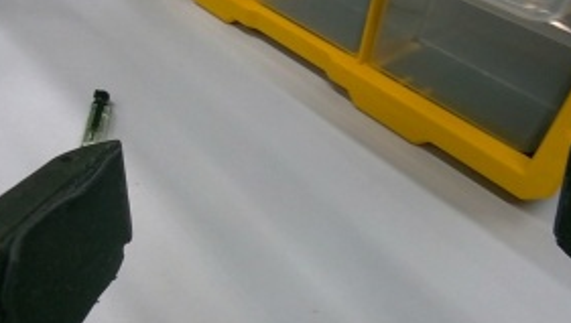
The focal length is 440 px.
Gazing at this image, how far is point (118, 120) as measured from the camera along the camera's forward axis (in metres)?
0.256

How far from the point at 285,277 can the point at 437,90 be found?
14.2 cm

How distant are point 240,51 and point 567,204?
28.0 cm

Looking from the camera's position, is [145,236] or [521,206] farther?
[521,206]

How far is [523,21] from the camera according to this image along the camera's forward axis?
196 millimetres

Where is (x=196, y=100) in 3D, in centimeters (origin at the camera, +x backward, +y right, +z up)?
(-28.1, -5.6, 3.9)

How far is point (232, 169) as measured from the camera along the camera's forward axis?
238 mm

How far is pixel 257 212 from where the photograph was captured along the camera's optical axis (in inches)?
8.55

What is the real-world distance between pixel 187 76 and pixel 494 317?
9.03 inches

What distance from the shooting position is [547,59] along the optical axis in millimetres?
201

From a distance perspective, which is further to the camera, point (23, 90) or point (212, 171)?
point (23, 90)

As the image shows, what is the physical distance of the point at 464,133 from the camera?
242 mm

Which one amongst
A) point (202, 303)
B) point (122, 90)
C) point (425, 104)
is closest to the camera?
point (202, 303)

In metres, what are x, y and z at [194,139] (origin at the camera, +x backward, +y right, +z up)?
(-0.252, -0.051, 0.013)

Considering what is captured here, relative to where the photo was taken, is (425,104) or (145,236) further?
(425,104)

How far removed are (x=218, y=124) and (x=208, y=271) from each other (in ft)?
0.332

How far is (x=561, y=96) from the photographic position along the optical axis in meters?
0.204

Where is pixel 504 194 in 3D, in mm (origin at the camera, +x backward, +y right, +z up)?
(-246, 124, -18)

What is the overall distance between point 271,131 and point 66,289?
20.2 cm

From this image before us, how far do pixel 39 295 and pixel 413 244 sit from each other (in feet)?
0.584

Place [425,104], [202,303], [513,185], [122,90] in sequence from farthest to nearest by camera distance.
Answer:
1. [122,90]
2. [425,104]
3. [513,185]
4. [202,303]

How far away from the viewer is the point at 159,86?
0.287m

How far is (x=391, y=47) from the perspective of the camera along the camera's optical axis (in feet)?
0.875
